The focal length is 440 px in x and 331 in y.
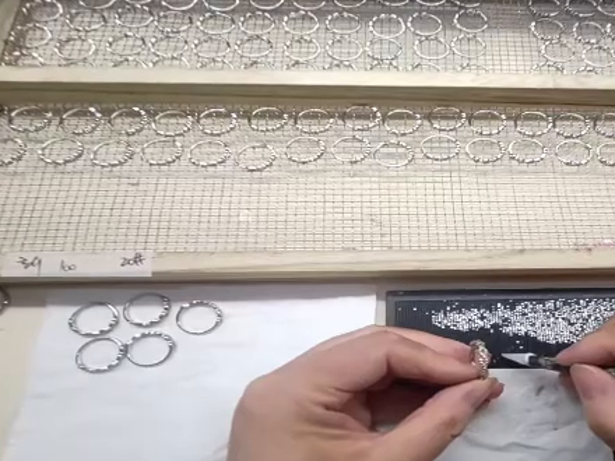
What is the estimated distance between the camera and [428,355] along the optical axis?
151mm

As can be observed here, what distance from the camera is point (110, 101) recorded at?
29.5 cm

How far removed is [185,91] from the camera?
27.3 centimetres

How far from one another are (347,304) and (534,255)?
9.5 centimetres

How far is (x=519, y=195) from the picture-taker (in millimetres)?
220

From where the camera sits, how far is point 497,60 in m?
0.26

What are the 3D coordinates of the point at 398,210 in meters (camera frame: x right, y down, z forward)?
(0.048, -0.014, 0.229)

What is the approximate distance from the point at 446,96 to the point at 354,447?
0.737ft

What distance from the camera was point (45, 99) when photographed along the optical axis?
0.31m

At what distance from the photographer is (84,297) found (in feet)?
0.82

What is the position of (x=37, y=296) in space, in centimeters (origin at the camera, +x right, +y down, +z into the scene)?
(-12.5, 4.5, 25.6)

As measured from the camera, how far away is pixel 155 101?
0.29 m

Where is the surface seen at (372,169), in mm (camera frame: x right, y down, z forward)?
(36, -43, 242)

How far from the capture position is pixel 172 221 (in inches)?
9.95
